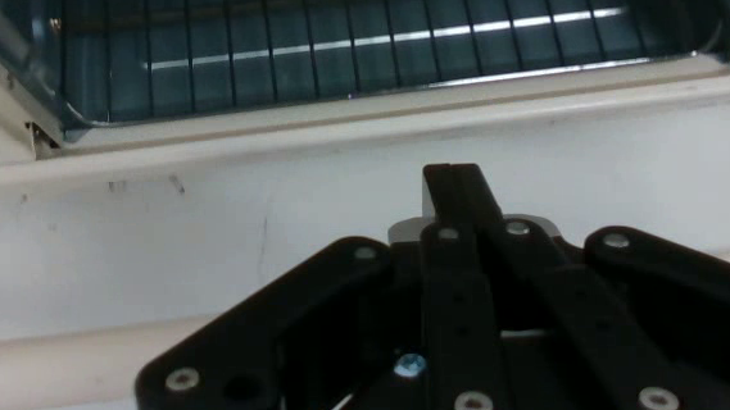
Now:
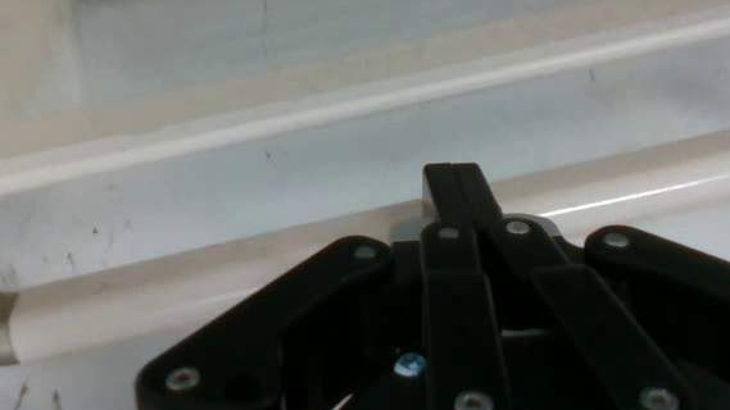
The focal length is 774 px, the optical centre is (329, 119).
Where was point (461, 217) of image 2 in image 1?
on the gripper
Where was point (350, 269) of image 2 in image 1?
on the gripper
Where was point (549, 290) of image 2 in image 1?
on the gripper
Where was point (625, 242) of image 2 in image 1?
on the gripper
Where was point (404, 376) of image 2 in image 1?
on the gripper
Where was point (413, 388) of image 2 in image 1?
on the gripper
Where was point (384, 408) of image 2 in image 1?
on the gripper
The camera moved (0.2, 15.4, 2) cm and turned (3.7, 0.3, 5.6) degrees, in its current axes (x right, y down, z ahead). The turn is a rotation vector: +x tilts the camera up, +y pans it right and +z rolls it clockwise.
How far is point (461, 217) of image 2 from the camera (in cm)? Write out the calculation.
Same point in image 1: it moves with the camera, so can't triangulate
Depth by eye ≈ 16.0 cm
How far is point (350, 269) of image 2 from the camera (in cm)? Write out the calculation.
Same point in image 1: it moves with the camera, so can't triangulate
Depth by eye ≈ 13.7 cm
